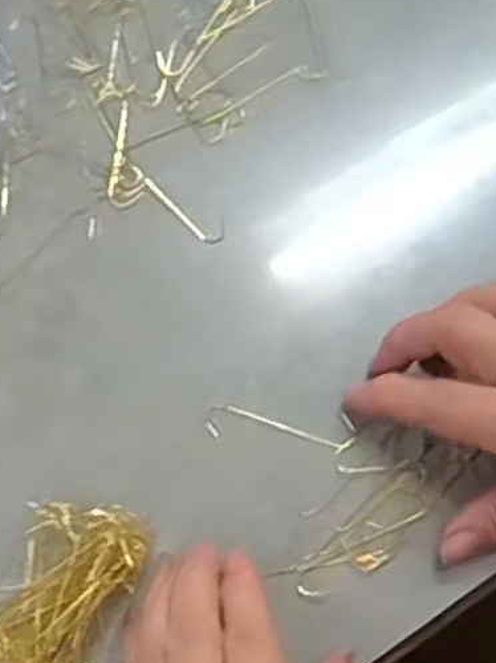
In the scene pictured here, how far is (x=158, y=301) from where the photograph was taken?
0.417 meters

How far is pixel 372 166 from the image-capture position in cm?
45.2

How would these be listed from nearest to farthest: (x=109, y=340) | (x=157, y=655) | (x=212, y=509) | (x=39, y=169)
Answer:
1. (x=157, y=655)
2. (x=212, y=509)
3. (x=109, y=340)
4. (x=39, y=169)

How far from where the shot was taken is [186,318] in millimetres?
413

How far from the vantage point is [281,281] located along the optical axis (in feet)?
1.403

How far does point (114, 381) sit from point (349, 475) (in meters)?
0.107

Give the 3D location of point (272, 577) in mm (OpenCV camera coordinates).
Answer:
(10, 96, 360)

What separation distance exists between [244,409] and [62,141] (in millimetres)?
162

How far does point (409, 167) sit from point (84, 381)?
0.181 m

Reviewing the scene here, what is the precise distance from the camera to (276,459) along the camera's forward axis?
385 mm

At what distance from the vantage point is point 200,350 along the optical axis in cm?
40.9

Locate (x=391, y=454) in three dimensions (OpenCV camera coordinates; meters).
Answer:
(0.060, 0.051, 0.387)

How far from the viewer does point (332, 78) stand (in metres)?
0.473

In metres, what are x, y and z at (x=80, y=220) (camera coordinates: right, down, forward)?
(-0.076, -0.050, 0.440)

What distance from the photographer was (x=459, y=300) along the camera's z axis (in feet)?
1.221

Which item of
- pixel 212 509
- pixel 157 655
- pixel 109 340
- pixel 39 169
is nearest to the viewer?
pixel 157 655

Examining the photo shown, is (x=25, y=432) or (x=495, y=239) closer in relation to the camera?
(x=25, y=432)

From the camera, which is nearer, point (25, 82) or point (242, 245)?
point (242, 245)

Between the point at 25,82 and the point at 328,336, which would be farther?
the point at 25,82

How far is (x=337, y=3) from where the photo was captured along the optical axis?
1.623 ft

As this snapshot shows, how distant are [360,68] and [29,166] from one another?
166 millimetres

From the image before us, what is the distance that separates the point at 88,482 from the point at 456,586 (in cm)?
15.3

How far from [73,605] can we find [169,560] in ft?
0.128
